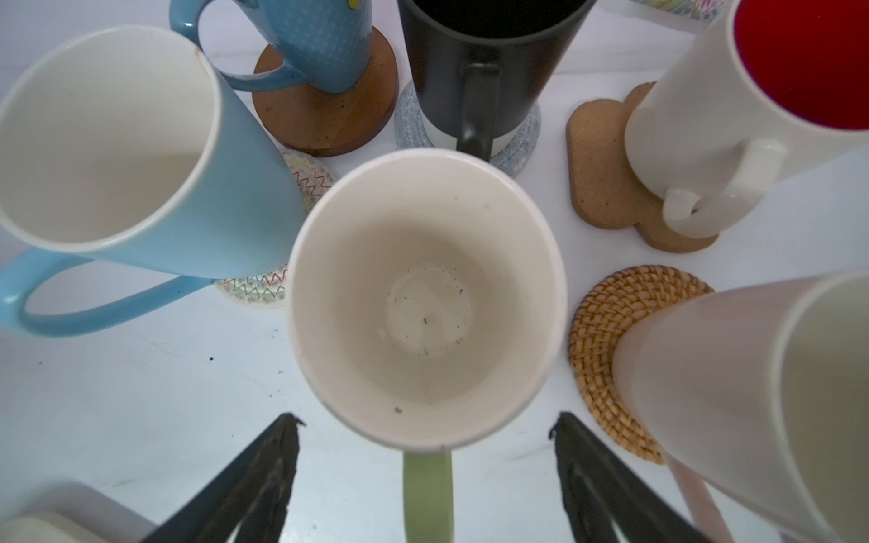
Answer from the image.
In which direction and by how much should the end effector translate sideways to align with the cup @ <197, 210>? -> Left 7.8 cm
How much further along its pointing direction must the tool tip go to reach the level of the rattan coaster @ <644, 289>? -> 10.0 cm
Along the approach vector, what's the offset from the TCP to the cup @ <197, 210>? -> 3.6 cm
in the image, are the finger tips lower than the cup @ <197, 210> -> Yes
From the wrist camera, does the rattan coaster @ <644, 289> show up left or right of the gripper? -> Right
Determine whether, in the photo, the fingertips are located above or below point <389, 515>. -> Above
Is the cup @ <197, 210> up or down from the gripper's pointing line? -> Up
